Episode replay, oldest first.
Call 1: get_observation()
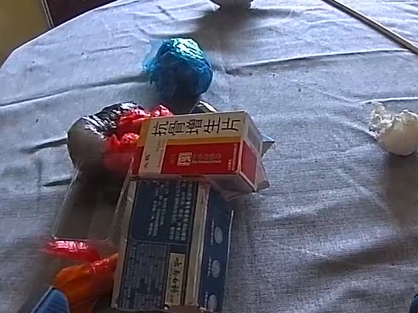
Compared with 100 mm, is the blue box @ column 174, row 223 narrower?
Yep
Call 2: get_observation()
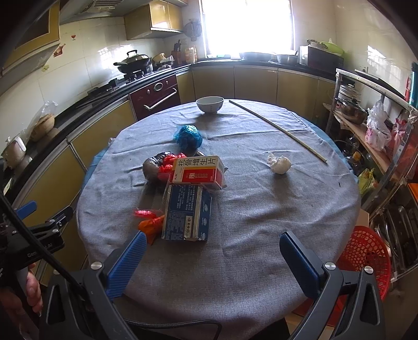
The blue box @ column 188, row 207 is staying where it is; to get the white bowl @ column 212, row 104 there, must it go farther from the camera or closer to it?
closer
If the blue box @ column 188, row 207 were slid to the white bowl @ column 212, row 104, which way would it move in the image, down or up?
up
